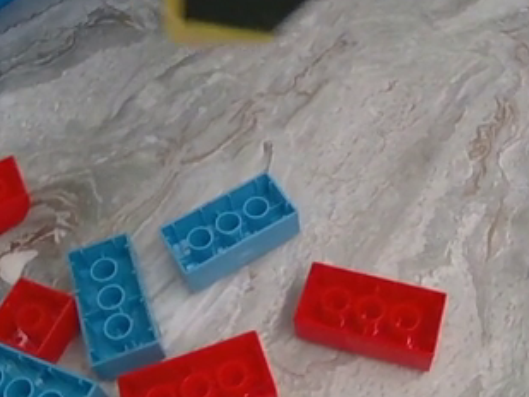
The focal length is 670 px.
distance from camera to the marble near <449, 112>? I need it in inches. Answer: 15.7 in
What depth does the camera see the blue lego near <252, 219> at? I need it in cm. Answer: 33.6 cm
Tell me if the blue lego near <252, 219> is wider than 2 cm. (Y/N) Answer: Y
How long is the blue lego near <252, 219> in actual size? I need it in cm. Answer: 6.4 cm
